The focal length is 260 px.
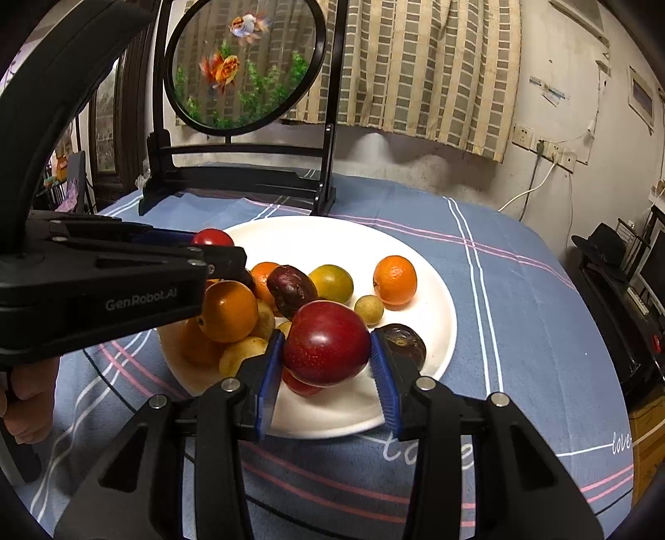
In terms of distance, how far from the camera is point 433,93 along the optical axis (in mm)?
672

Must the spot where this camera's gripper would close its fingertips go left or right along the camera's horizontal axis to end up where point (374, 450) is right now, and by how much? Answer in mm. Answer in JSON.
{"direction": "right", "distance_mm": 28}

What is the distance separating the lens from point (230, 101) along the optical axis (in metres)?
0.32

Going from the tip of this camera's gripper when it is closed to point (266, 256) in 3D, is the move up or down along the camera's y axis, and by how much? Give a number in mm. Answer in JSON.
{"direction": "up", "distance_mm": 53}

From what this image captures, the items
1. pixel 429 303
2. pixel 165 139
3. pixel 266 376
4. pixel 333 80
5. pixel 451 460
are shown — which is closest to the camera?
pixel 451 460

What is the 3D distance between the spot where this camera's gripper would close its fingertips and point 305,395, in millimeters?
55

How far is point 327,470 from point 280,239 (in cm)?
24.4

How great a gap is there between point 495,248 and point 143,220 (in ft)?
1.90

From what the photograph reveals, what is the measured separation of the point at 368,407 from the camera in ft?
0.48

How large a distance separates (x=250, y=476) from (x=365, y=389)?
0.329 feet

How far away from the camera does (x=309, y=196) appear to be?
0.39 metres

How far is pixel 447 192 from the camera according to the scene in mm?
910

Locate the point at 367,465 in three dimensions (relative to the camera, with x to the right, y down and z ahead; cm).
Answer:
(2.4, 12.2, 12.5)

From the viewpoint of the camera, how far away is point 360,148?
0.93 meters

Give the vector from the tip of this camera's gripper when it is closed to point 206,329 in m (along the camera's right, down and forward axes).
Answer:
(-0.073, -0.002, 0.006)

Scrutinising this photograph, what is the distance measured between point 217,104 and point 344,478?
0.49 metres

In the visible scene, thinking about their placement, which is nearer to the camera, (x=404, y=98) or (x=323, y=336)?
(x=323, y=336)

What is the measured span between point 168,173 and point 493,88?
38.38 inches

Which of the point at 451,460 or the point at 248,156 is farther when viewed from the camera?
the point at 248,156

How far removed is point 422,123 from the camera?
74.9 centimetres

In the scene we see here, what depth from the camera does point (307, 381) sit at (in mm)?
108

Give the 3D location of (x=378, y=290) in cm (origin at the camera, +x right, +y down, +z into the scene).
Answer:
(4.4, 1.7, 22.5)

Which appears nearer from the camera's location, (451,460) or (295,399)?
(451,460)

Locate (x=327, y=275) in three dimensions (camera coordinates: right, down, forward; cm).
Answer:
(-0.1, 0.4, 21.5)

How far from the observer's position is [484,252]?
0.31m

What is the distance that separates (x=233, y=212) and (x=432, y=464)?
0.40 meters

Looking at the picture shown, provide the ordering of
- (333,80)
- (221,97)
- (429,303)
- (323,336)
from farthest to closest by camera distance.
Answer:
(221,97) > (333,80) > (429,303) > (323,336)
